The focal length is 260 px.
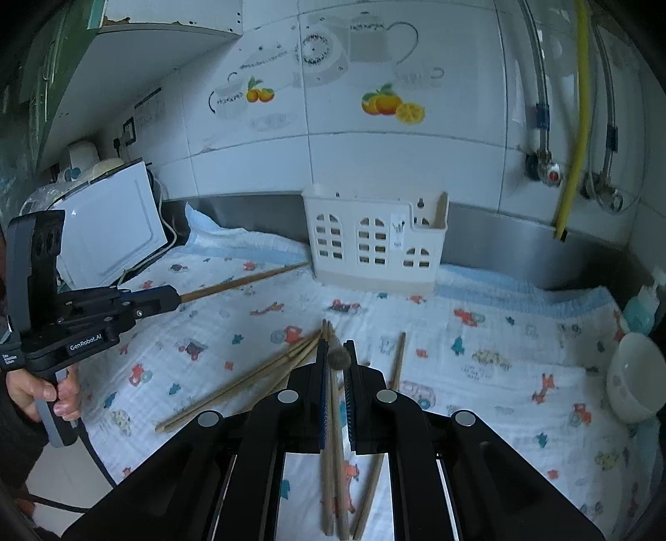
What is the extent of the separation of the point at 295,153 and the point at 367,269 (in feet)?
0.826

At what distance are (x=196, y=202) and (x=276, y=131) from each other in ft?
0.951

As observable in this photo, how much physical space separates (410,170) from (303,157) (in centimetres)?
18.9

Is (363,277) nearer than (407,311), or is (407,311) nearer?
(407,311)

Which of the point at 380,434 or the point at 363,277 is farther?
the point at 363,277

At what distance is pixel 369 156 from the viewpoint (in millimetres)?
379

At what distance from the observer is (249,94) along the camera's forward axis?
370 mm

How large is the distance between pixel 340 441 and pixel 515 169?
432 mm

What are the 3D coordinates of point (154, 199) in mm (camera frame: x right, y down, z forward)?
(-472, -221, 535)

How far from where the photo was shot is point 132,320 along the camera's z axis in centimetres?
14.8

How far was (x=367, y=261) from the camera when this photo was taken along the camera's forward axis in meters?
0.350

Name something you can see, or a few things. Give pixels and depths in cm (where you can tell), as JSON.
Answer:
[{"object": "yellow hose", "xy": [583, 125]}, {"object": "white appliance", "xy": [113, 229]}, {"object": "chopstick", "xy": [335, 358], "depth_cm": 11.0}, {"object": "teal soap bottle", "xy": [643, 308]}, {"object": "white bowl", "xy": [633, 379]}, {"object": "holder", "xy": [375, 241], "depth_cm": 32.6}]

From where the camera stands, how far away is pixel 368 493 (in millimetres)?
153

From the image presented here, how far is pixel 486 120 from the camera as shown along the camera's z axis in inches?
10.69

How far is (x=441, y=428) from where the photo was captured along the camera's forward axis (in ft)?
0.221

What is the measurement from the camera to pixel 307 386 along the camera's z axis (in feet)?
0.286

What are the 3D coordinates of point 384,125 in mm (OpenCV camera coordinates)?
(82, -246, 339)
